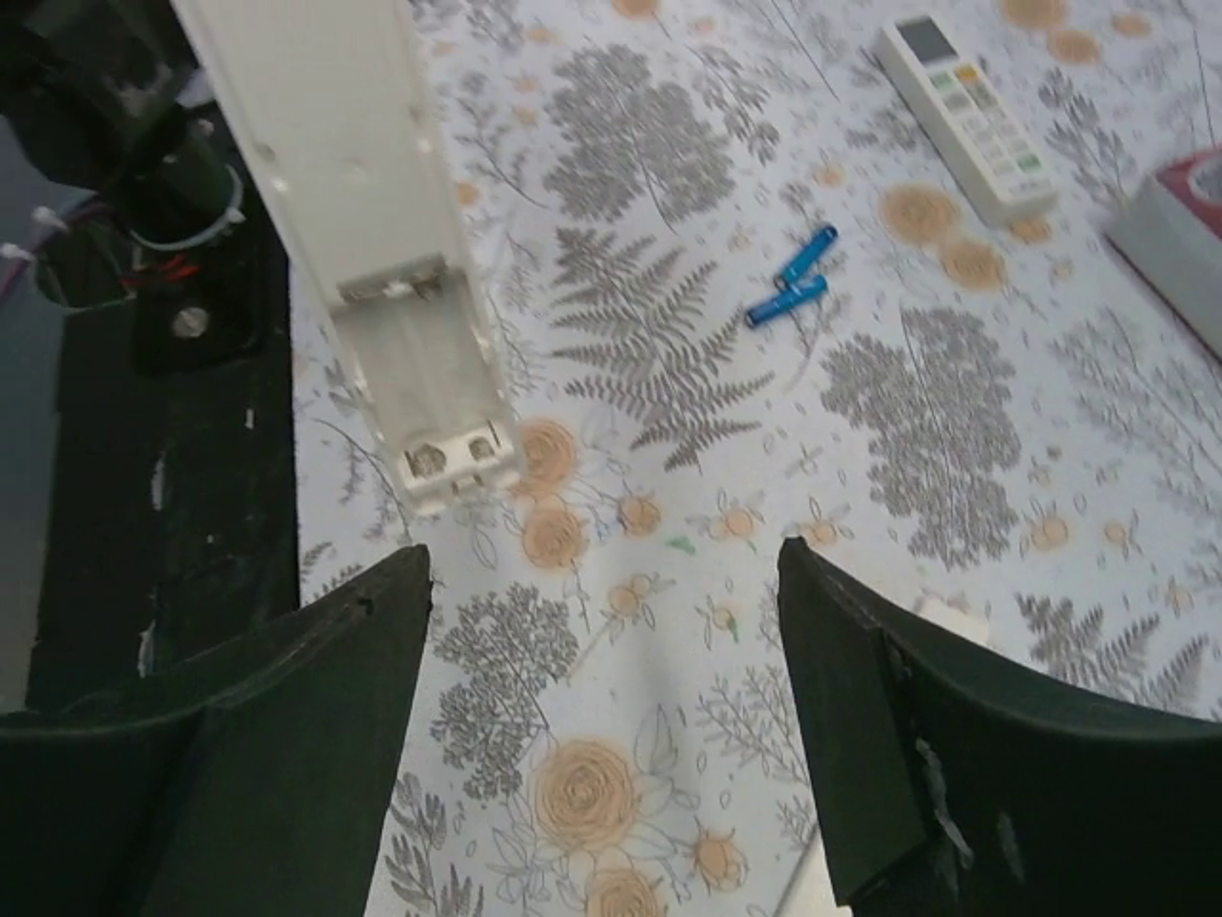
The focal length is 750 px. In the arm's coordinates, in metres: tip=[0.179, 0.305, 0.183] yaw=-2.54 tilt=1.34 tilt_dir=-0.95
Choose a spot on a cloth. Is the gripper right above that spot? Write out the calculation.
Cloth: pixel (604, 669)
Going straight down, the gripper lands at: (645, 703)
Error right in the picture ~ -0.017 m
Error up in the picture ~ 0.014 m
Picture right, in the arm's axes = (cos(yaw), sin(yaw)) = (cos(-2.54), sin(-2.54)) = (-0.824, -0.566)
Picture up, in the arm's axes = (-sin(yaw), cos(yaw)) = (0.566, -0.824)
Move = error right * picture right + error up * picture up = -0.017 * (-0.824, -0.566) + 0.014 * (0.566, -0.824) = (0.022, -0.002) m
Target = tip + move = (0.179, 0.305) + (0.022, -0.002) = (0.201, 0.303) m
Distance to move = sqrt(0.022**2 + (-0.002)**2) = 0.022 m
Lined up (within 0.02 m)? 0.022 >= 0.02, so no
